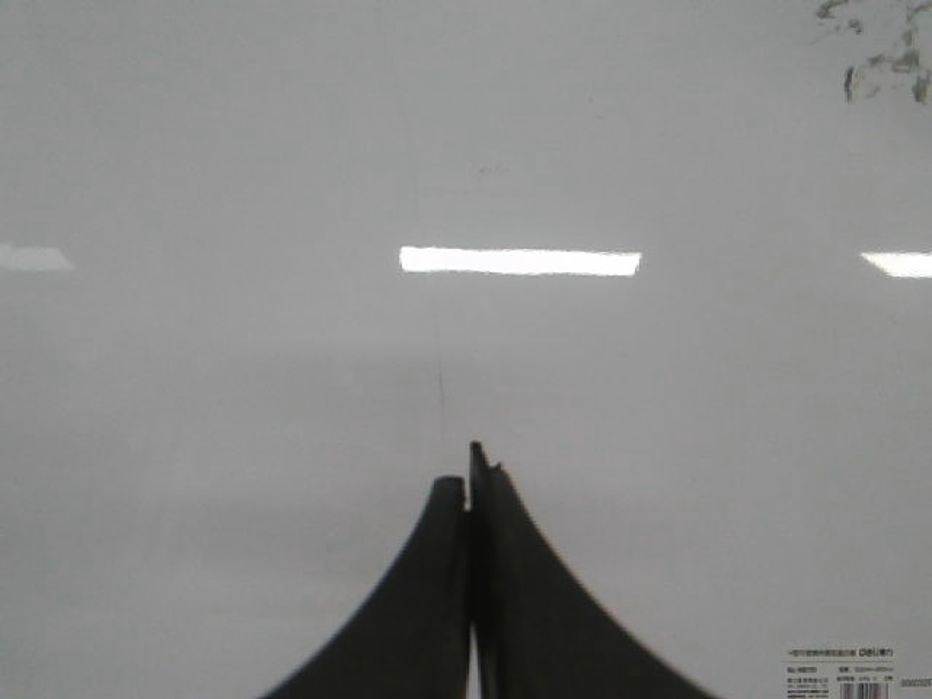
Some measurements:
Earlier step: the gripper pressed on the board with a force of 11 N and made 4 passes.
Input: The small printed label at [859, 674] is on the left or the right of the end effector?
Output: Right.
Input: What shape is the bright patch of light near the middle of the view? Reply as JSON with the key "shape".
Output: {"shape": "long thin rectangle"}
Input: In the gripper frame, how far must I translate up or down so I'm aligned with the small printed label at [859, 674]? A rough figure will do. Write numbers in words.
Output: Sixteen centimetres down.
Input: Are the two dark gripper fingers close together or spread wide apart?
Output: Close together
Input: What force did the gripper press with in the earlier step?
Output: The gripper pressed with a force of 11 N.
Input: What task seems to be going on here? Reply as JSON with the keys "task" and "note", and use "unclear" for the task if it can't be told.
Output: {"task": "unclear", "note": "the gripper is in front of a mostly bare pale surface with some dark marks on it"}
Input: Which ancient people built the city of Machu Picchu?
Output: The Inca
